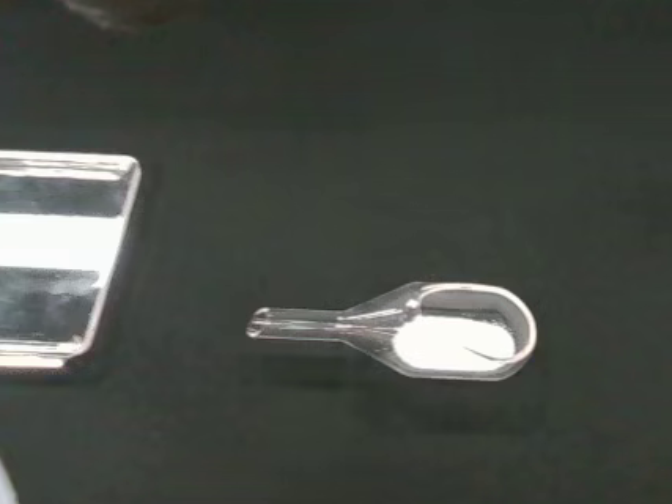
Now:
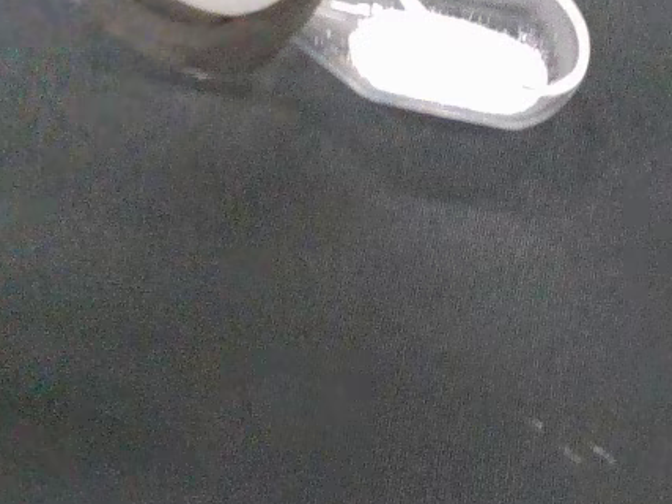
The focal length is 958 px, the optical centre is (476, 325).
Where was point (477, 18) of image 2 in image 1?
[467, 316]
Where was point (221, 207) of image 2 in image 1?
[332, 456]
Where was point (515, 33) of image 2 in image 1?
[491, 322]
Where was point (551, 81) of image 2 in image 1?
[517, 348]
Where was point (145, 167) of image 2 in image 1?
[285, 438]
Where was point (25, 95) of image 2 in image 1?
[210, 405]
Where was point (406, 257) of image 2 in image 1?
[444, 470]
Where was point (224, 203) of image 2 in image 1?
[333, 453]
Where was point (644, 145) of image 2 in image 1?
[579, 378]
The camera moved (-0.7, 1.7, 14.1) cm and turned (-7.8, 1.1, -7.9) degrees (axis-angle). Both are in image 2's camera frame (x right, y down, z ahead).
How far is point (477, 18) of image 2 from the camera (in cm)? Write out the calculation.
Match in image 1: (467, 316)
Lens distortion: small
With the camera's turn undone = (467, 316) rotated by (7.8, -1.1, 7.9) degrees = (459, 183)
Parallax in y = 183 - 18 = 165 px
Pixels from centre = 183 - 325 = -142 px
Depth = (focal length * move down - pixels from centre * move ahead) / parallax = (958 * 1.7 - (-142) * 14.1) / 165 = (1628.6 - (-2002.2)) / 165 = 3630.8 / 165 = 22.0 cm
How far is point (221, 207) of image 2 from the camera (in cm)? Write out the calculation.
Match in image 1: (332, 456)
Lens distortion: small
With the camera's turn undone = (332, 456) rotated by (7.8, -1.1, 7.9) degrees = (307, 303)
Parallax in y = 303 - 207 = 96 px
Pixels from centre = 303 - 325 = -22 px
Depth = (focal length * move down - pixels from centre * move ahead) / parallax = (958 * 1.7 - (-22) * 14.1) / 96 = (1628.6 - (-310.2)) / 96 = 1938.8 / 96 = 20.2 cm
